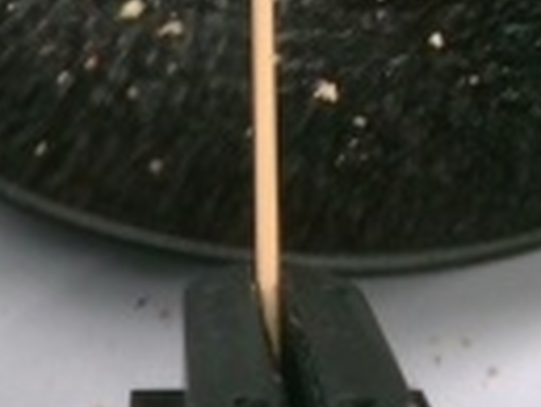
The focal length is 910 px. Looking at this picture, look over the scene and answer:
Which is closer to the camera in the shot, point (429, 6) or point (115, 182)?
point (115, 182)

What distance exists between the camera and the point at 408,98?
0.180 m

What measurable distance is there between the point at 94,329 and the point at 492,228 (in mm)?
68

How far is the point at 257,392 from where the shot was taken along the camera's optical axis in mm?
80

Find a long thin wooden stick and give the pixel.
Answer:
[257, 56]

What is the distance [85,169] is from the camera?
14.9 centimetres

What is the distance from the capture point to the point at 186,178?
0.505 ft

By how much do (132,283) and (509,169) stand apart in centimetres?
6.9

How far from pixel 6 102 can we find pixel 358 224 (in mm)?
65

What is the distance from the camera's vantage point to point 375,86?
0.181 metres

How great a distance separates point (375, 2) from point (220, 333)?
0.407ft

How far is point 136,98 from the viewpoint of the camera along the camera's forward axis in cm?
16.9

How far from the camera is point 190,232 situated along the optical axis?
141 millimetres

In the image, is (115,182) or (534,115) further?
(534,115)

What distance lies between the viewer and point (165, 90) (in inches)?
6.77

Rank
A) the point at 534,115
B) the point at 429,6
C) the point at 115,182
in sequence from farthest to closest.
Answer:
the point at 429,6, the point at 534,115, the point at 115,182

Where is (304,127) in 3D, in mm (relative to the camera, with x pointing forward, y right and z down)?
(171, 6, -14)

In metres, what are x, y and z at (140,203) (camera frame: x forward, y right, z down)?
(0.145, -0.021, 0.000)
